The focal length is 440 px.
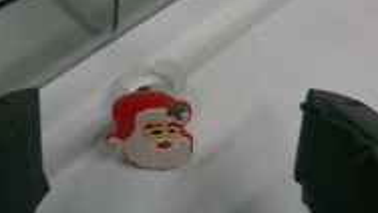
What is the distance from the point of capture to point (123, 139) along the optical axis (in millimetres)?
111

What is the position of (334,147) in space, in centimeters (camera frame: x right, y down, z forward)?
(2.7, 0.8, 8.5)

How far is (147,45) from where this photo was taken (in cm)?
14.2

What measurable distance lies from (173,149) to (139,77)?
3.0cm

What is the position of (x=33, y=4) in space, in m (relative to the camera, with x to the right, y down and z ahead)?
(-0.034, -0.022, 0.091)

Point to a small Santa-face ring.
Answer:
(154, 127)

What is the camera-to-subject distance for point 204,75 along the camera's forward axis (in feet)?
0.458

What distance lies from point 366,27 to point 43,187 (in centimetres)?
12.4

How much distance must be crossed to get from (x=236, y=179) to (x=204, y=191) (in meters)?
0.010

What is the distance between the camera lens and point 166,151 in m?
0.115

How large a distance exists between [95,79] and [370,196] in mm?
84

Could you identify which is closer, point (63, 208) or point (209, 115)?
point (63, 208)

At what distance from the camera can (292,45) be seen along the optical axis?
0.498 ft

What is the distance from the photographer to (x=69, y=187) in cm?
11.5

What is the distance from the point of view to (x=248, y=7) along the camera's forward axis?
0.157m

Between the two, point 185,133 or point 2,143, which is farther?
point 185,133

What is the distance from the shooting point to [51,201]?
112 mm

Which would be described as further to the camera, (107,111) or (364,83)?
(364,83)
